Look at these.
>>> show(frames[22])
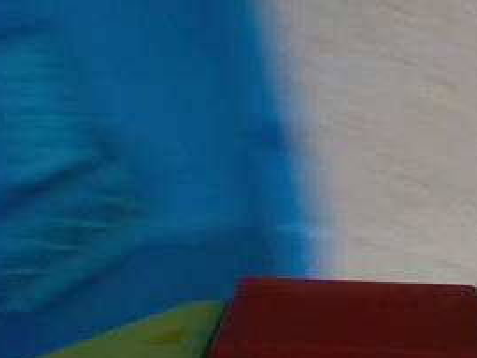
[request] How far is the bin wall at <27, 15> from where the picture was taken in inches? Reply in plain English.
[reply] About 13.7 inches.
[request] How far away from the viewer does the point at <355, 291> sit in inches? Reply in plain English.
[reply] Approximately 3.2 inches.
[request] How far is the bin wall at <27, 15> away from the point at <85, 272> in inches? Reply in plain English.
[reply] Around 5.0 inches.
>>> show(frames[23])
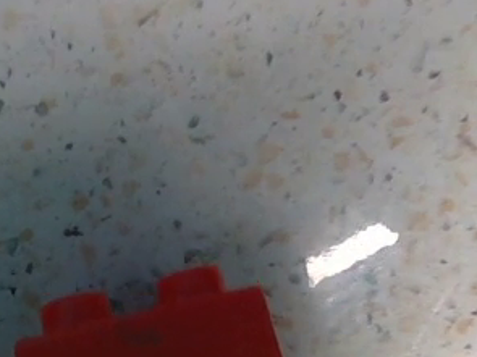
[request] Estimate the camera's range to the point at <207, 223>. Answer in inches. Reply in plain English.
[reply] Roughly 4.1 inches from the viewpoint.
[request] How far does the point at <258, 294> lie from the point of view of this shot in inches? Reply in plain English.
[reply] Looks like 3.1 inches.
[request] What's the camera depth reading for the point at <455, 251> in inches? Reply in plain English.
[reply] The depth is 4.7 inches.
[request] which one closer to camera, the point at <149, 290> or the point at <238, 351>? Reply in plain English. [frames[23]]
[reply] The closer one is the point at <238, 351>.
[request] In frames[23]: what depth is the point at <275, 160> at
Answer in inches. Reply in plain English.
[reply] About 4.2 inches.
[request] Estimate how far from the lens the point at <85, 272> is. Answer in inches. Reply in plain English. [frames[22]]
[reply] It's 12.6 inches away.
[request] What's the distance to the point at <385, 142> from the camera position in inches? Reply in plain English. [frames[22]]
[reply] The depth is 13.1 inches.
